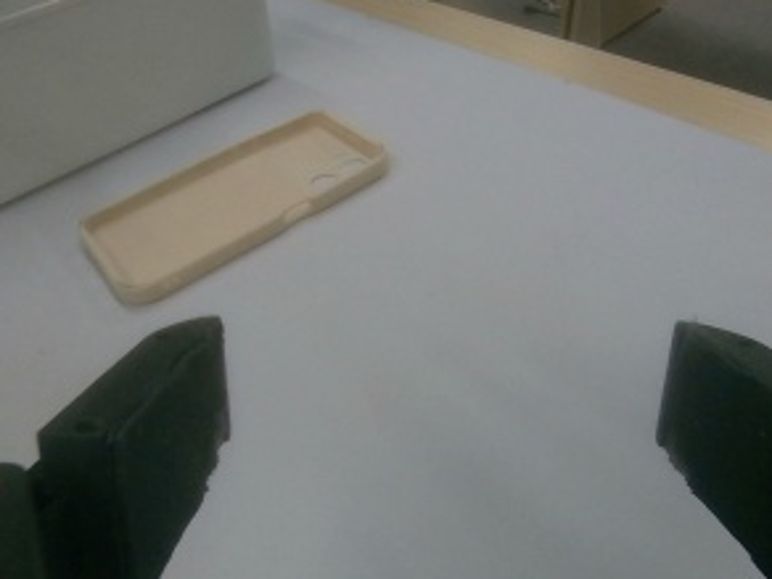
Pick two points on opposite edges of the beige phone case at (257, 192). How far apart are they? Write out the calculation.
Real size ≈ 17.1 cm
Opposite edges: (99, 269), (368, 140)
Size in pixels = √((368 - 99)² + (269 - 140)²) = 298 px
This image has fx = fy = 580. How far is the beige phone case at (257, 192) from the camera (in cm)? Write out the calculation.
Distance from the camera = focal length × real size / size in pixels = 580 × 17.1 / 298 = 33.3 cm
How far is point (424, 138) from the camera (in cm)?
36.2
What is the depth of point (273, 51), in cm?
41.9
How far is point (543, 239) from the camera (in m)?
0.293
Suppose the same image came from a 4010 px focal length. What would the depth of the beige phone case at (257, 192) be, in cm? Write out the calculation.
Distance from the camera = focal length × real size / size in pixels = 4010 × 17.1 / 298 = 230.1 cm
